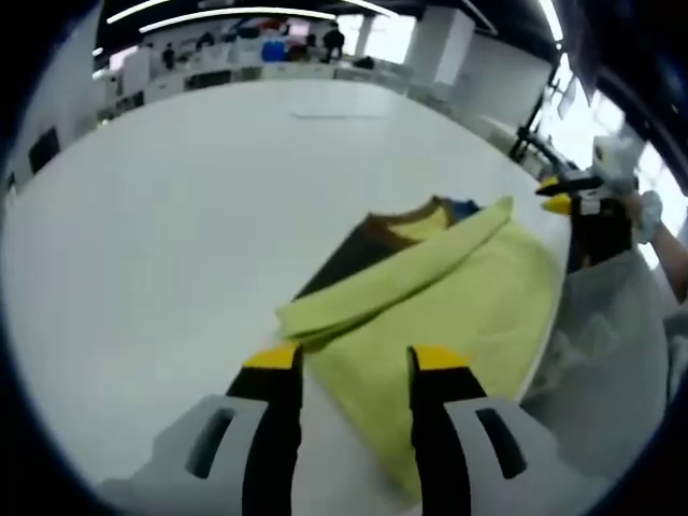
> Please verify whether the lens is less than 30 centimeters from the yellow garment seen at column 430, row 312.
yep
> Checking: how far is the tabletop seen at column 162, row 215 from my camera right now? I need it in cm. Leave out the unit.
18.2
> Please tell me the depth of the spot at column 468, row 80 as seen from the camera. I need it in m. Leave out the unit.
3.229
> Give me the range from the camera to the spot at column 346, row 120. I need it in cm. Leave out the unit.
45.5
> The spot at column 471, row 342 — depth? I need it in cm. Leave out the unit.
16.7
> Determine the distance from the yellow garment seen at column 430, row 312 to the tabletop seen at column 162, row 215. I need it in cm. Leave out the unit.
28.6
